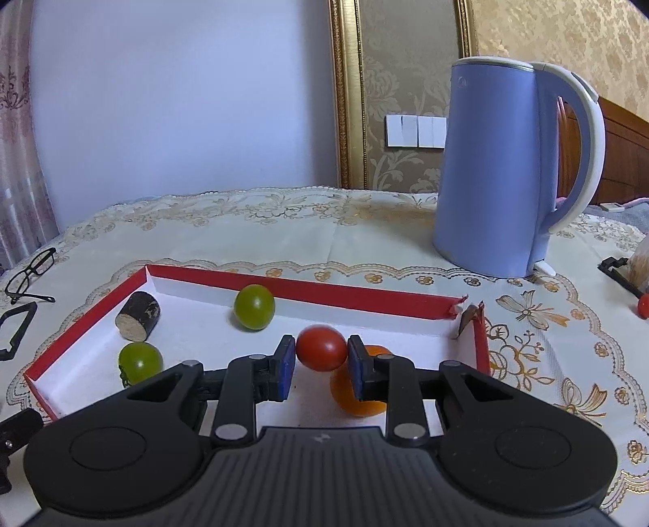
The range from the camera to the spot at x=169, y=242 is 42 cm.
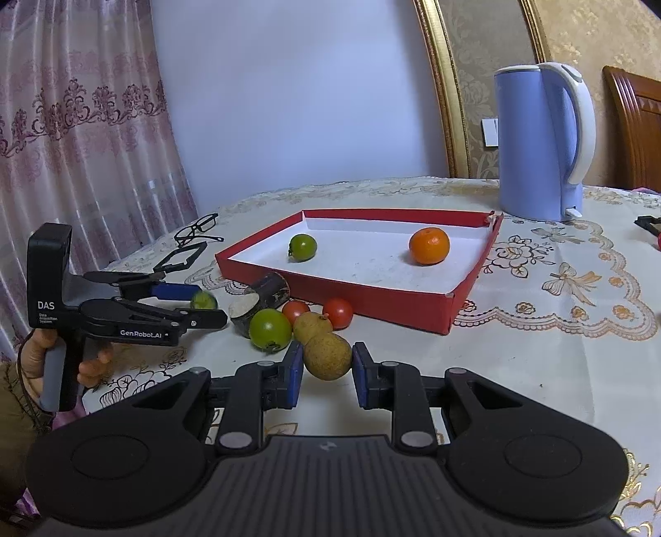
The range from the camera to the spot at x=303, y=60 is 96 cm.
